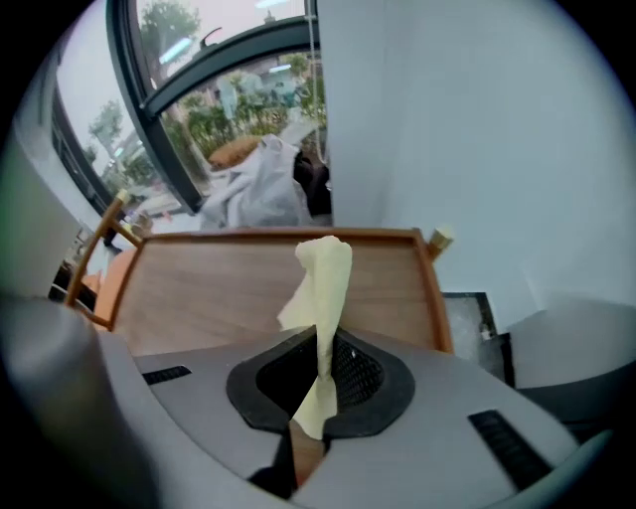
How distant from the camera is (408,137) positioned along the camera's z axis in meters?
0.214

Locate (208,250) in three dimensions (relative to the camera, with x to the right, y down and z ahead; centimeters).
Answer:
(-19.9, -0.7, 22.0)

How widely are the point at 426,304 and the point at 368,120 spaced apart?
29.3cm

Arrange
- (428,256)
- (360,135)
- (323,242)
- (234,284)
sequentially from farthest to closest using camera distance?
(360,135)
(234,284)
(428,256)
(323,242)

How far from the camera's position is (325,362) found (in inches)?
3.69

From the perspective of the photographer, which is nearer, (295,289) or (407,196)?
(295,289)

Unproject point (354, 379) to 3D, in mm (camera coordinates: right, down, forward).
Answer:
(17, 71, 70)

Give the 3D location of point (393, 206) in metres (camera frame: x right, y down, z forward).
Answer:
(0.169, -0.118, 0.343)

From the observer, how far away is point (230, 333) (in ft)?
0.494

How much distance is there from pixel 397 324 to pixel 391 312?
14 millimetres

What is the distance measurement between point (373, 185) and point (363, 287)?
0.243 meters

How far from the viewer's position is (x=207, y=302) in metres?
0.173

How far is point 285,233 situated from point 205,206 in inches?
21.15

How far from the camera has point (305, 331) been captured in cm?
9.3

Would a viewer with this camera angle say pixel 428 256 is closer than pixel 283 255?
Yes

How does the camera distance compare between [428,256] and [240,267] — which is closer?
[428,256]

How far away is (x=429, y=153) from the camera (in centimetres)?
22.8

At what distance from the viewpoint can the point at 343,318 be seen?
0.149 metres

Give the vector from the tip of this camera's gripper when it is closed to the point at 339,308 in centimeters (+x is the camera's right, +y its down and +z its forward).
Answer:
(1.7, -1.7, -1.0)

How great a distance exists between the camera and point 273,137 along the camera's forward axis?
0.347 metres

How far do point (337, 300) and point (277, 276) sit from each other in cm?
11.1

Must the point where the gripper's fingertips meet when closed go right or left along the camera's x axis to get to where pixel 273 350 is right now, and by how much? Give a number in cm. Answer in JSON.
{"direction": "left", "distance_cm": 1.9}

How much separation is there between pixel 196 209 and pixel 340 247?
1.107 m

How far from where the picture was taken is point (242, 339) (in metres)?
0.147

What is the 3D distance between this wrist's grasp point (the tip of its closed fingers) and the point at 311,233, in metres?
0.127

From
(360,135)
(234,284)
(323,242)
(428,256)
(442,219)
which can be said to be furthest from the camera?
(442,219)

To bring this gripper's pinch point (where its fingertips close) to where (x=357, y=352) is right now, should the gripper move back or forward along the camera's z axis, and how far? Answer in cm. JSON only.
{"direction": "back", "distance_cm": 3.6}
